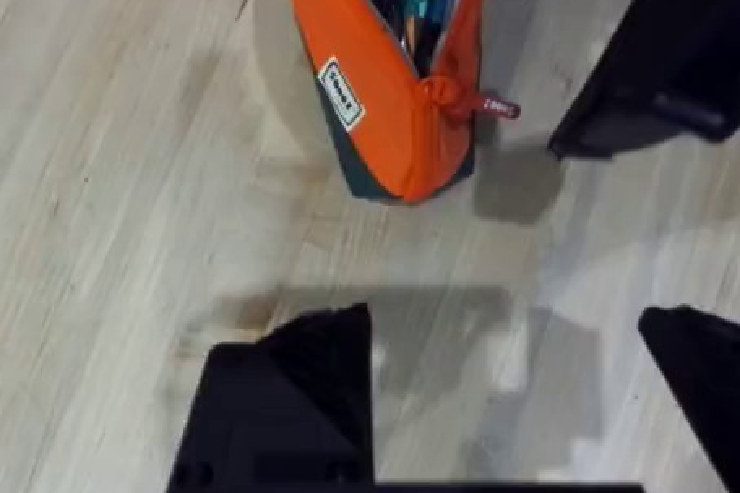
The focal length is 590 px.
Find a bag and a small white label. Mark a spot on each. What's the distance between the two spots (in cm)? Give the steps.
Bag: at (398, 114), depth: about 29.2 cm
Small white label: at (348, 106), depth: about 32.2 cm
Offset across the image: about 2.9 cm
Depth offset = 32.2 - 29.2 = 3.0 cm
Distance = sqrt(offset across the image^2 + depth offset^2) = sqrt(2.9^2 + 3.0^2) = 4.2 cm
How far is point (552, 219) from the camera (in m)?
0.363
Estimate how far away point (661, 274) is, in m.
0.361
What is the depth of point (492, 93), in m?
0.372
